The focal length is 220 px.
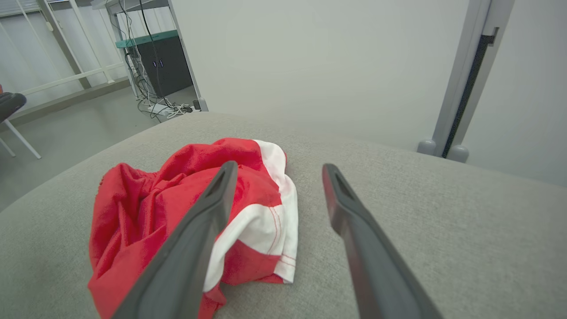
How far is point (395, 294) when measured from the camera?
5.4 cm

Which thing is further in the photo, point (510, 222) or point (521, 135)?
point (521, 135)

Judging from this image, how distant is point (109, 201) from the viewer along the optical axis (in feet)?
0.592

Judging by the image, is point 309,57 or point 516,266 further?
point 309,57

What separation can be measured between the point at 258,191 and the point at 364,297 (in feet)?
0.428

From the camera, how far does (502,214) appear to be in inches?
8.55

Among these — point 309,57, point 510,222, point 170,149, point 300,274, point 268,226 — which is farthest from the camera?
point 309,57

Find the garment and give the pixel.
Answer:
(177, 208)

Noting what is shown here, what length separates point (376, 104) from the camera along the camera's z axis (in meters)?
0.597

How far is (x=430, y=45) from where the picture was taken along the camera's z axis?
1.522ft

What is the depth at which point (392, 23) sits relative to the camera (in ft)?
1.586

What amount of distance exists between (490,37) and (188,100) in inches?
76.20

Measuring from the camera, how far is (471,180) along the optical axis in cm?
27.0

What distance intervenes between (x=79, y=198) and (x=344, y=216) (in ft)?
1.309

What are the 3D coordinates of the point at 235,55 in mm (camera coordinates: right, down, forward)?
(-179, -385, 819)

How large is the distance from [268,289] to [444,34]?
568 mm

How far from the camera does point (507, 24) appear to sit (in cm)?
37.7

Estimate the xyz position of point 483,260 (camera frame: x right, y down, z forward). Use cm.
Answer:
(17.2, 8.9, 17.8)
